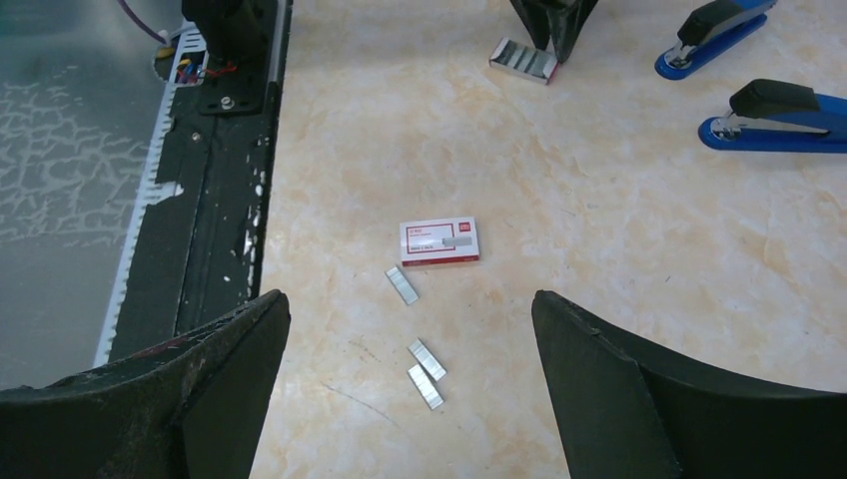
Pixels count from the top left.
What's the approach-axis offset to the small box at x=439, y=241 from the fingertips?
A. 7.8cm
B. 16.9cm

B.

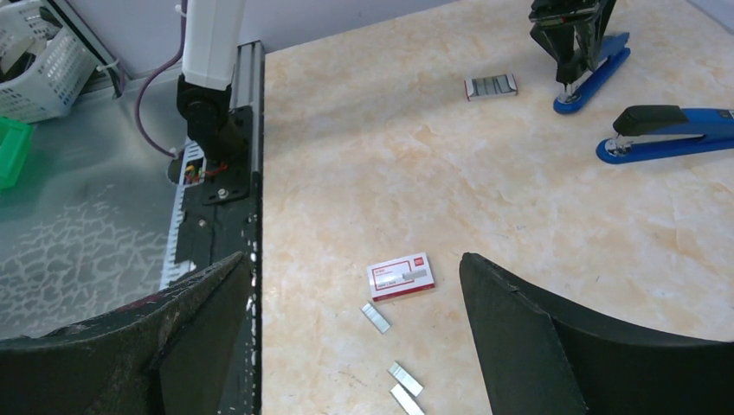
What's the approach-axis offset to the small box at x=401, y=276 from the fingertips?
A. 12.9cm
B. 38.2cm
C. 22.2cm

A.

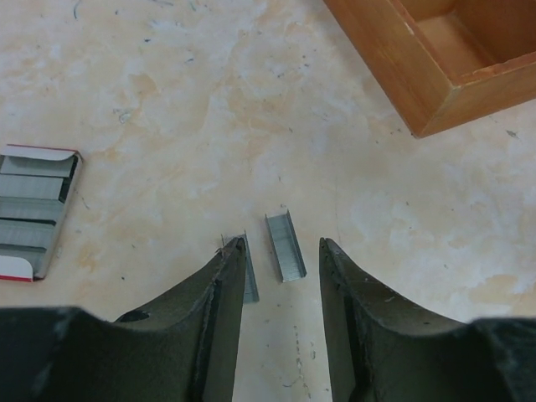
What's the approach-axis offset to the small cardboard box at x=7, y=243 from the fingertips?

1.6cm

